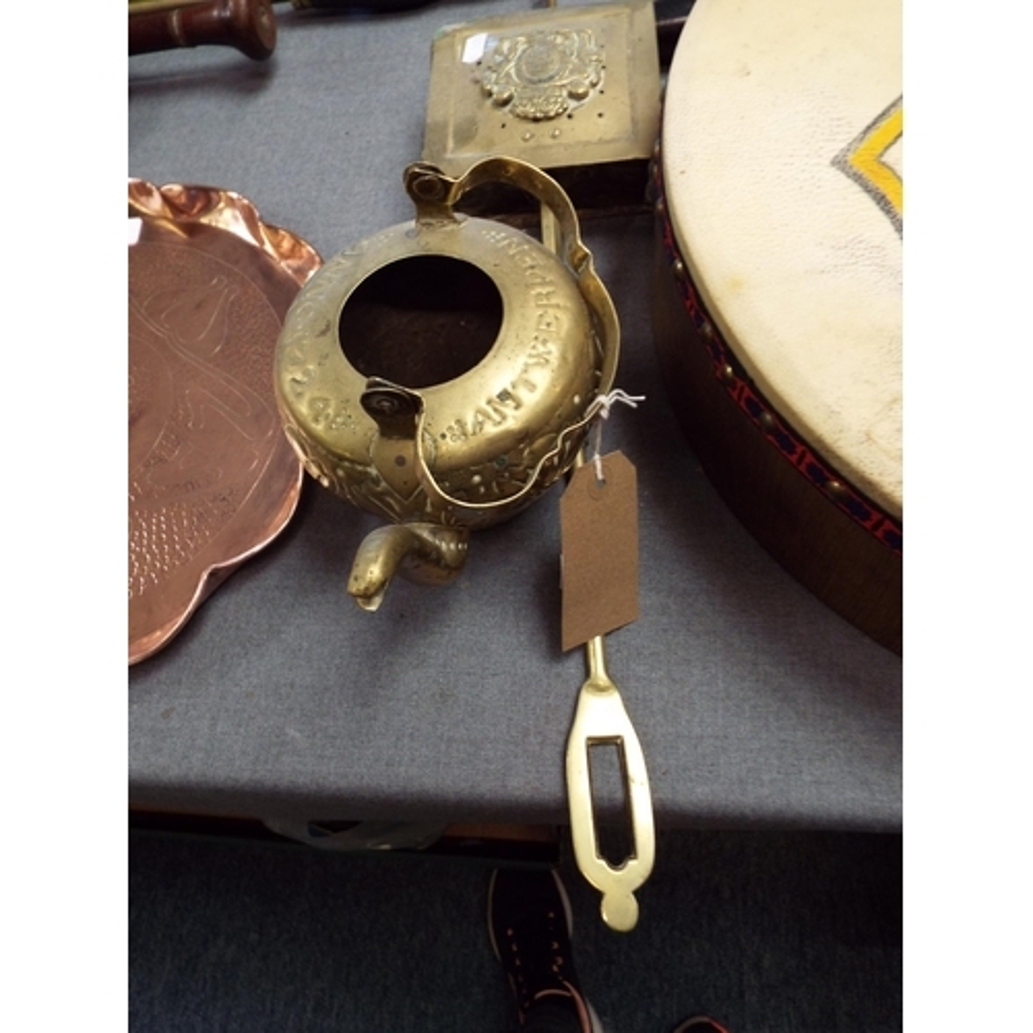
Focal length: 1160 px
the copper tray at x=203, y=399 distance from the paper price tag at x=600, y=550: 11.2 inches
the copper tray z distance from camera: 27.6 inches
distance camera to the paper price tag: 22.0 inches
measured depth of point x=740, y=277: 21.2 inches
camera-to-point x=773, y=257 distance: 21.3 inches
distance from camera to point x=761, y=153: 22.5 inches
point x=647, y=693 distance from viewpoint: 22.8 inches
